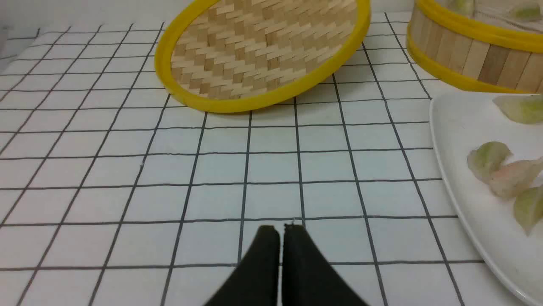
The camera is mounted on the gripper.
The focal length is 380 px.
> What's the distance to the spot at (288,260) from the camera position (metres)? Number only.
0.097
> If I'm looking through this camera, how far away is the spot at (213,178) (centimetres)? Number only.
33.2
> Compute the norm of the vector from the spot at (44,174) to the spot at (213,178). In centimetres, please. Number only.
15.2
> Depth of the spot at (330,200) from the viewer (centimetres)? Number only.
30.9
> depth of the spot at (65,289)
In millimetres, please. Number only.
259
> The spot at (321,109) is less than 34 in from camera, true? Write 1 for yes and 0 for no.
1
